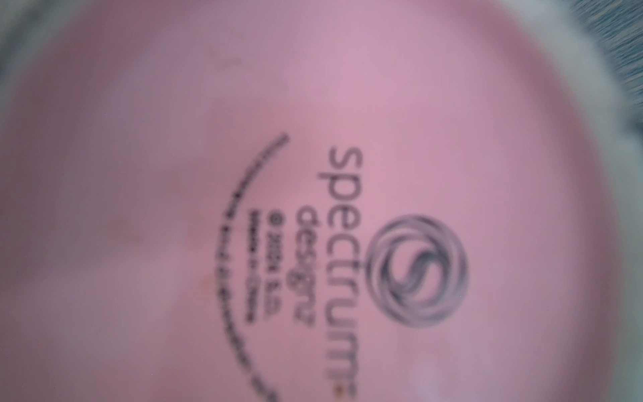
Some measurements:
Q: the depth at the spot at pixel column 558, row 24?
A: approx. 4.3 cm
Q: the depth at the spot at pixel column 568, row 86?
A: approx. 4.4 cm
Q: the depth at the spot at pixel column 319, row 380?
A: approx. 6.0 cm
